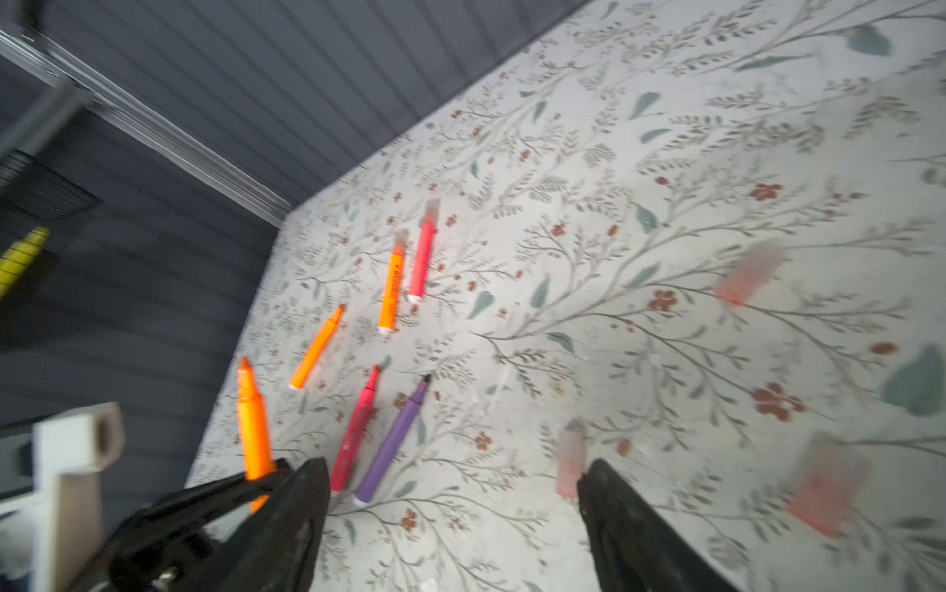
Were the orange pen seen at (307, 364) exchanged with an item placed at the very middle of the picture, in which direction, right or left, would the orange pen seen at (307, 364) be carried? Right.
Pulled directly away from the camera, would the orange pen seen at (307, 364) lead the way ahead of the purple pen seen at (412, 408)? Yes.
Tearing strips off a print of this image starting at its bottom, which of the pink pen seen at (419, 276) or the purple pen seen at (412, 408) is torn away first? The purple pen.
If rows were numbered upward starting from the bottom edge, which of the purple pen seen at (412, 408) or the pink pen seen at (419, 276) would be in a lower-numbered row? The purple pen.
